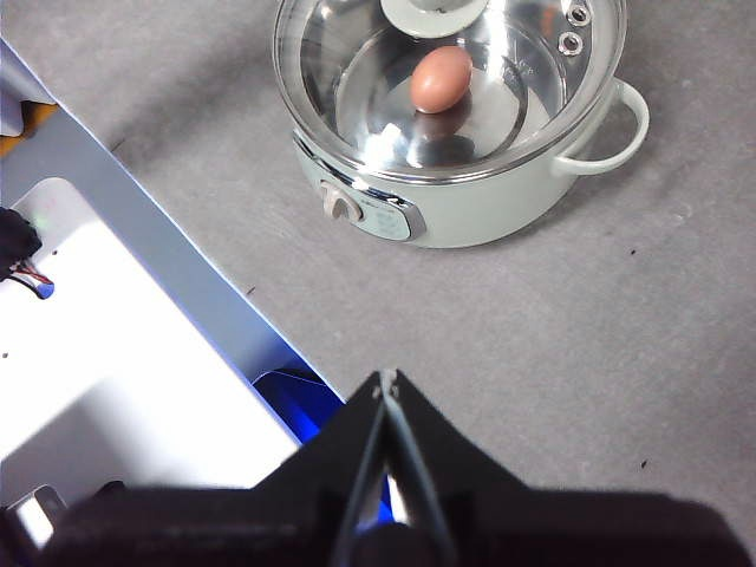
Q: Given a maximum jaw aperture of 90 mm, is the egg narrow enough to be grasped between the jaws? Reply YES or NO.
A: YES
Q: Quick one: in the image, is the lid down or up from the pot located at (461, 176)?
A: Up
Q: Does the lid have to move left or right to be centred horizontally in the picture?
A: Left
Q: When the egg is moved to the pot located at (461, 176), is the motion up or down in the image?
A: Down
